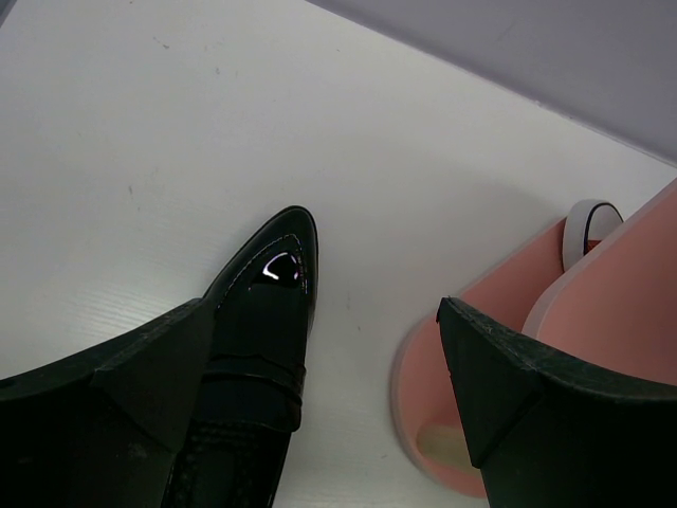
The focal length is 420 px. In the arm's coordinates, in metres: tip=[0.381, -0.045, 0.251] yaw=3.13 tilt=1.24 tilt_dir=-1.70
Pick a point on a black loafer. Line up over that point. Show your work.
Black loafer: pixel (261, 296)
Spot straight below the gripper: (264, 350)
Error right in the picture ≈ -0.001 m
Error up in the picture ≈ 0.041 m
Picture right, in the arm's axes = (cos(yaw), sin(yaw)) = (cos(3.13), sin(3.13)) = (-1.000, 0.012)
Picture up, in the arm's axes = (-sin(yaw), cos(yaw)) = (-0.012, -1.000)
Move = error right × picture right + error up × picture up = -0.001 × (-1.000, 0.012) + 0.041 × (-0.012, -1.000) = (0.001, -0.041) m
Target = tip + move = (0.381, -0.045) + (0.001, -0.041) = (0.382, -0.086) m
Length of the move = √(0.001² + (-0.041)²) = 0.041 m
Lined up before the move (within 0.02 m)? 0.041 ≥ 0.02, so no
